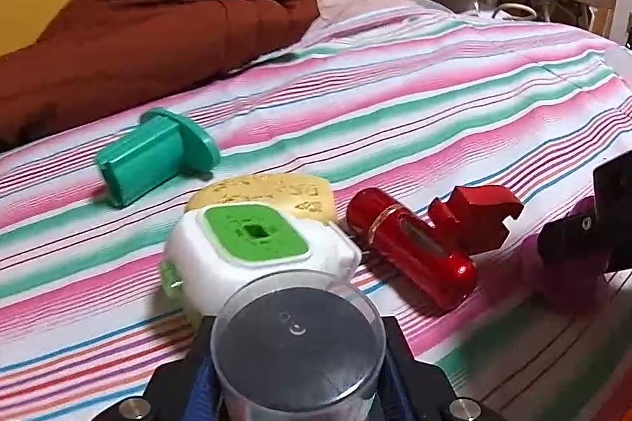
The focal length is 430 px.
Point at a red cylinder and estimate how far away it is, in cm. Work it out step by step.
Position in the image: (410, 248)
Endpoints: (392, 268), (429, 225)
Apparent span = √((429 - 392)² + (268 - 225)²) = 57 px
Actual span ≈ 2.6 cm
Distance = focal length × actual span / apparent span = 430 × 2.6 / 57 = 19.6 cm
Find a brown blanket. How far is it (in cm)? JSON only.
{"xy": [108, 51], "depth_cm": 31.8}
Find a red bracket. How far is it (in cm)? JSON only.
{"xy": [474, 208], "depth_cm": 18.4}
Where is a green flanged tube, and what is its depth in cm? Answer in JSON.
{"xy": [156, 154], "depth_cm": 23.9}
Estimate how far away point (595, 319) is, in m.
0.16
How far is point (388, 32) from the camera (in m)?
0.46
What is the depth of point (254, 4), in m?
0.36
